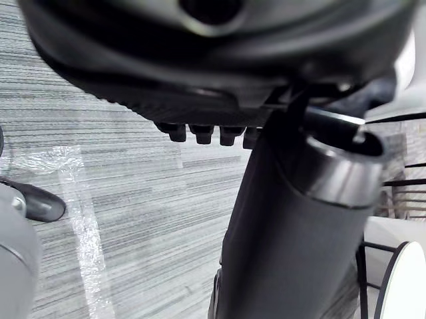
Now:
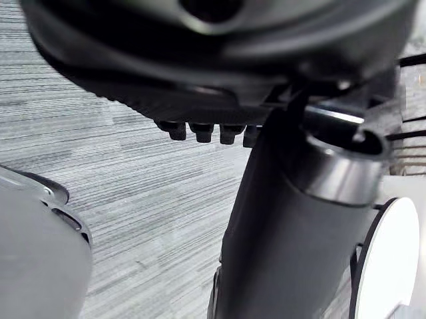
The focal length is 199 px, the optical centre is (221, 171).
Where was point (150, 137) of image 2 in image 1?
[207, 177]
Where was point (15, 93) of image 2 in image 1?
[122, 142]
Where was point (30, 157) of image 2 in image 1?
[124, 192]
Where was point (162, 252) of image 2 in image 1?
[206, 280]
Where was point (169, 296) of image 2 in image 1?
out of view
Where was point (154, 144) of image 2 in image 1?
[209, 183]
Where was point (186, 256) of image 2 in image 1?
hidden
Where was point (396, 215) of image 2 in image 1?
[408, 257]
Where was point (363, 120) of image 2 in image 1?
on the gripper
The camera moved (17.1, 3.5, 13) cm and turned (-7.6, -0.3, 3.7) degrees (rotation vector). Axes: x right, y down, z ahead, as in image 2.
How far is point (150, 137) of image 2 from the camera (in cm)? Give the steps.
In image 1: (207, 177)
Lens distortion: small
With the camera's turn undone = (207, 177) rotated by (7.6, 0.3, -3.7) degrees = (208, 151)
Shift in x = 208 - 150 = 58 px
Pixels from centre = 208 - 221 = -13 px
Depth = (focal length * move right - pixels from centre * move ahead) / shift = (199 * 17.1 - (-13) * 13) / 58 = (3402.9 - (-169)) / 58 = 3571.9 / 58 = 61.6 cm
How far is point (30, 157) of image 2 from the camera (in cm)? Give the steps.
In image 1: (124, 192)
Lens distortion: small
With the camera's turn undone = (124, 192) rotated by (7.6, 0.3, -3.7) degrees = (127, 172)
Shift in x = 127 - 30 = 97 px
Pixels from centre = 127 - 221 = -94 px
Depth = (focal length * move right - pixels from centre * move ahead) / shift = (199 * 17.1 - (-94) * 13) / 97 = (3402.9 - (-1222)) / 97 = 4624.9 / 97 = 47.7 cm
